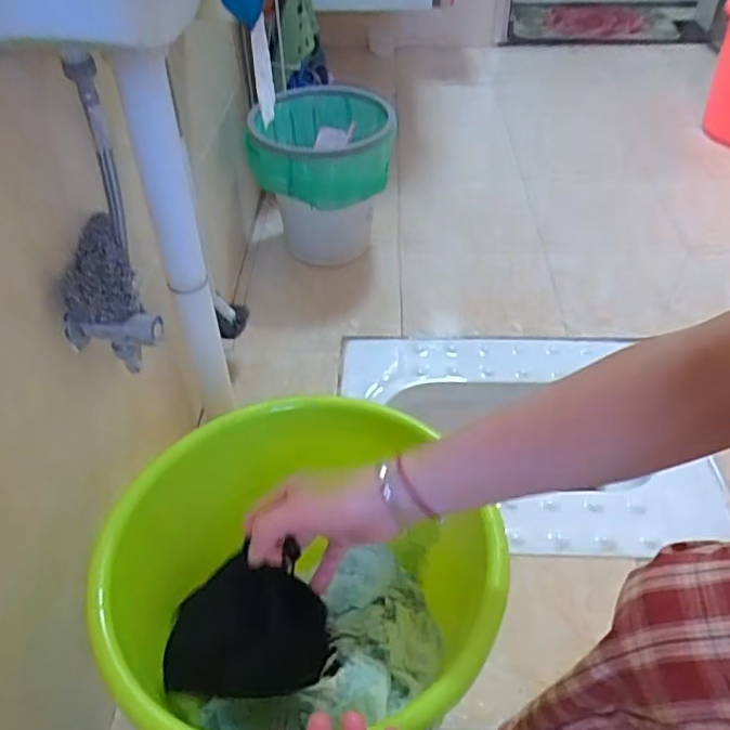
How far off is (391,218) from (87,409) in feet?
2.63

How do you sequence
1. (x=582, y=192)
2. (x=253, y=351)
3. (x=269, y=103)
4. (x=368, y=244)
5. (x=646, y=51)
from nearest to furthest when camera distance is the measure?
(x=269, y=103) < (x=253, y=351) < (x=368, y=244) < (x=582, y=192) < (x=646, y=51)

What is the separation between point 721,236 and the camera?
1294 millimetres

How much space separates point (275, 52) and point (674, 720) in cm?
122.7

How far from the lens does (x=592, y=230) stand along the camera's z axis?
1432 millimetres

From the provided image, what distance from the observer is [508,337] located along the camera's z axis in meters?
1.11

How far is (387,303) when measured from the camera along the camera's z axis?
1.23m

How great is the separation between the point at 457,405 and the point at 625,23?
185.3 cm

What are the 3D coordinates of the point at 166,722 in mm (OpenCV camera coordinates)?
(-126, 227, 398)

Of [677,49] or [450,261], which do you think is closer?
[450,261]

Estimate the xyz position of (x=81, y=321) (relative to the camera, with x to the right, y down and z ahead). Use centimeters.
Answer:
(-25.9, -4.0, 57.5)

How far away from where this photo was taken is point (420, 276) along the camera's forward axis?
1.27 metres

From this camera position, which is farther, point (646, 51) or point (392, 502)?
point (646, 51)

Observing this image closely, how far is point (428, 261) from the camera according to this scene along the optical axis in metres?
1.29

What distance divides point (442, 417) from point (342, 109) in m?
0.61

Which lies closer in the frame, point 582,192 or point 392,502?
point 392,502

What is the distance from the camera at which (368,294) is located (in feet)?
4.00

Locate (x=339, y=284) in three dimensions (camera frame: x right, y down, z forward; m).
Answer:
(-0.049, -0.157, 1.218)

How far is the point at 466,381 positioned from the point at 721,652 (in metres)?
0.80

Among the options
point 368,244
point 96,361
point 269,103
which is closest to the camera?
point 96,361

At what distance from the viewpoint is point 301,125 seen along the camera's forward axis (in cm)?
118.5

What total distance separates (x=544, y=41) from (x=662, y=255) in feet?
3.68

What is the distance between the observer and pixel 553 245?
1.34 m
